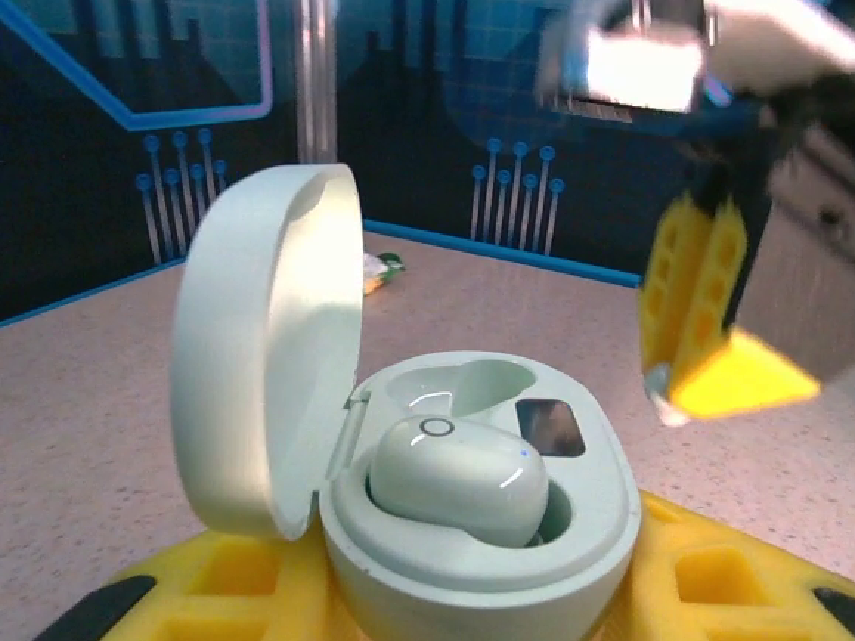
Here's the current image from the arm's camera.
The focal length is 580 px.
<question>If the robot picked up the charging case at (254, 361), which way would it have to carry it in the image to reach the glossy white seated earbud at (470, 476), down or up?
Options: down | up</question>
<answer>down</answer>
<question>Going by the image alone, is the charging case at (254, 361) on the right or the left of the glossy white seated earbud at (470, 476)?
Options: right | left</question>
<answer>left</answer>
